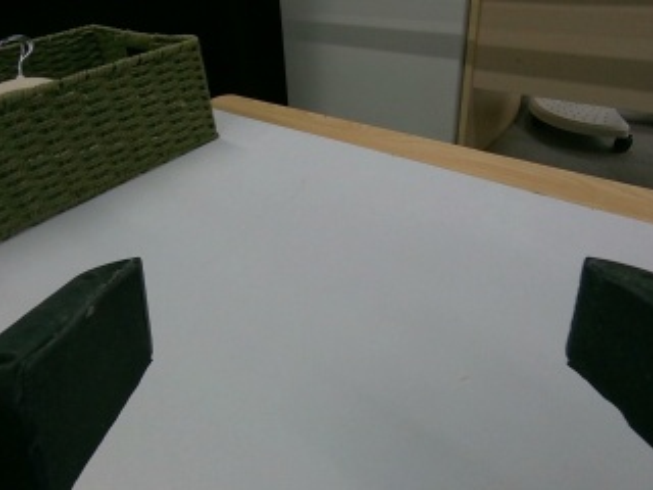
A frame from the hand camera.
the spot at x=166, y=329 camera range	30.7 cm
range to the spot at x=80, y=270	36.7 cm
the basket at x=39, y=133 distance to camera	40.5 cm
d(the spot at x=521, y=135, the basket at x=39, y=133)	180.8 cm
